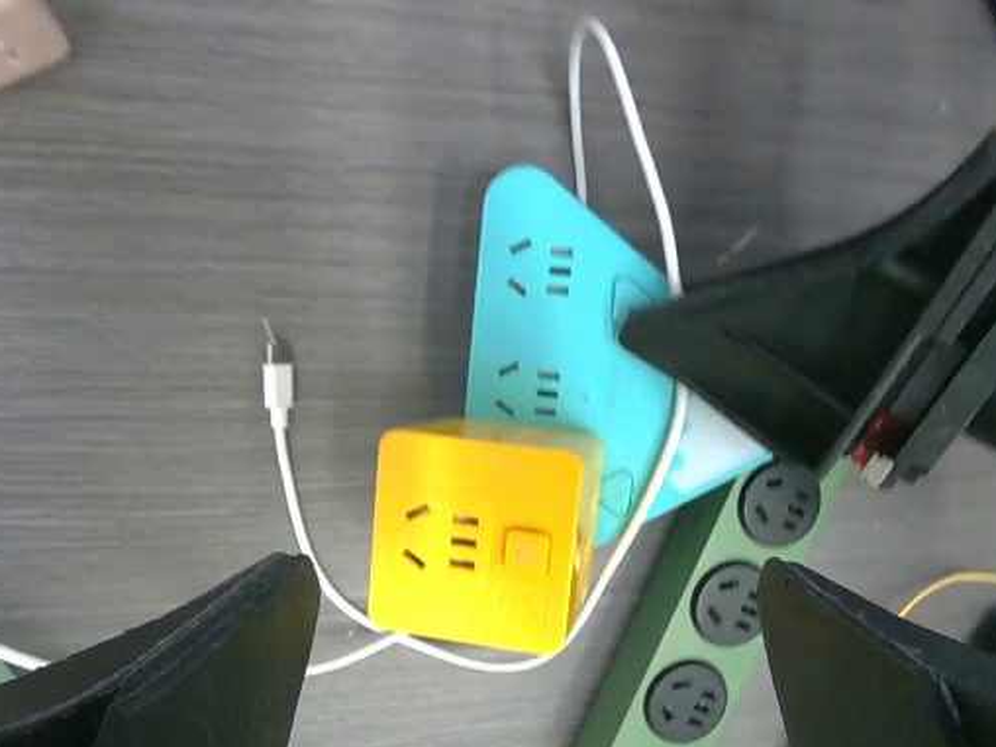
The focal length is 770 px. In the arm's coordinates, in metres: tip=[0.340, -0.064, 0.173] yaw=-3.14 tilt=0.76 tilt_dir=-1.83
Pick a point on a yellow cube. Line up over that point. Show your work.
Yellow cube: at (485, 504)
Spot straight below the gripper: (482, 506)
Offset right in the picture ≈ 0.001 m
Offset up in the picture ≈ 0.000 m
Picture right, in the arm's axes = (cos(yaw), sin(yaw)) = (cos(-3.14), sin(-3.14)) = (-1.000, -0.002)
Picture up, in the arm's axes = (-sin(yaw), cos(yaw)) = (0.002, -1.000)
Move = offset right × picture right + offset up × picture up = 0.001 × (-1.000, -0.002) + 0.000 × (0.002, -1.000) = (-0.001, 0.000) m
Target = tip + move = (0.340, -0.064) + (-0.001, 0.000) = (0.339, -0.064) m
Length of the move = √((-0.001)² + 0.000²) = 0.001 m
Lined up before moving (within 0.02 m)? 0.001 < 0.02, so yes
